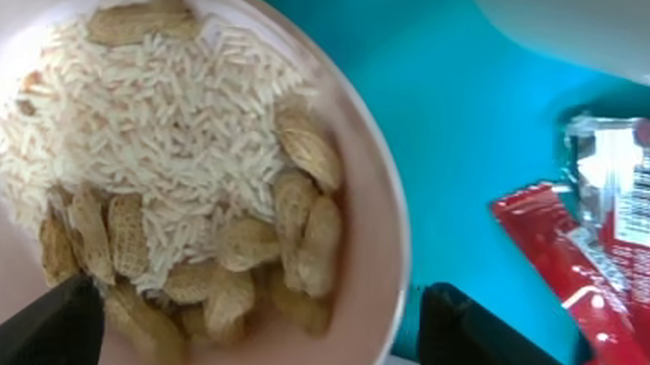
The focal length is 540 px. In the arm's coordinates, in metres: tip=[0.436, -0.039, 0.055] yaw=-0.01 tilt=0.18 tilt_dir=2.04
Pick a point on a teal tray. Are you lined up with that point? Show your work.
Teal tray: pixel (402, 45)
Spot straight below the gripper: (270, 211)
Error right in the picture: about 0.031 m
Error up in the picture: about 0.037 m
Picture right, in the arm's axes = (cos(yaw), sin(yaw)) = (cos(-0.01), sin(-0.01)) = (1.000, -0.010)
Picture up, in the arm's axes = (-sin(yaw), cos(yaw)) = (0.010, 1.000)
Move = error right * picture right + error up * picture up = 0.031 * (1.000, -0.010) + 0.037 * (0.010, 1.000) = (0.031, 0.037) m
Target = tip + move = (0.436, -0.039) + (0.031, 0.037) = (0.467, -0.002) m
Distance to move = sqrt(0.031^2 + 0.037^2) = 0.048 m
Lined up (within 0.02 m)? 0.048 >= 0.02, so no
